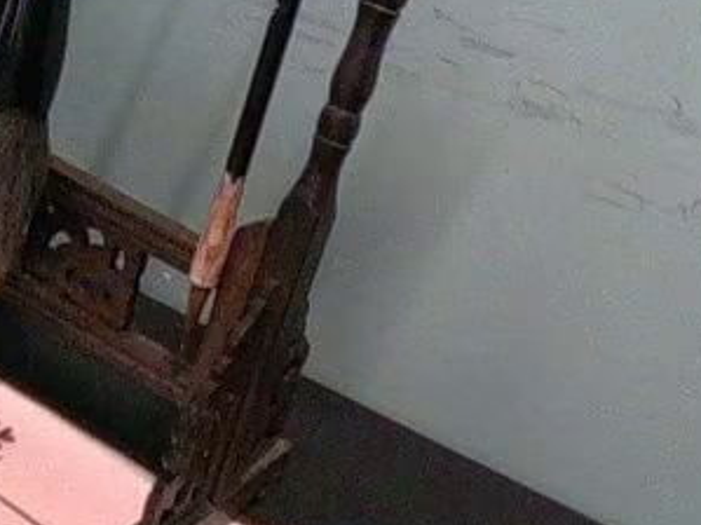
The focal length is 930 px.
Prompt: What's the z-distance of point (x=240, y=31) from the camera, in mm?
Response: The camera is 430 millimeters from point (x=240, y=31).

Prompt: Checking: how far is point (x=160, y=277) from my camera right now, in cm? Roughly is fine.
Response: The camera is 45 centimeters from point (x=160, y=277).

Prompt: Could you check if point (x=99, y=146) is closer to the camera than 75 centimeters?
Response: Yes.

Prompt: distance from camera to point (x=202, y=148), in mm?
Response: 451 millimeters from the camera.

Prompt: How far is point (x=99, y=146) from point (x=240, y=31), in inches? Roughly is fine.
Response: Around 4 inches, point to point.

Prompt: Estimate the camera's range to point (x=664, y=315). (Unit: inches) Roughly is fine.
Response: I'd estimate 15 inches.

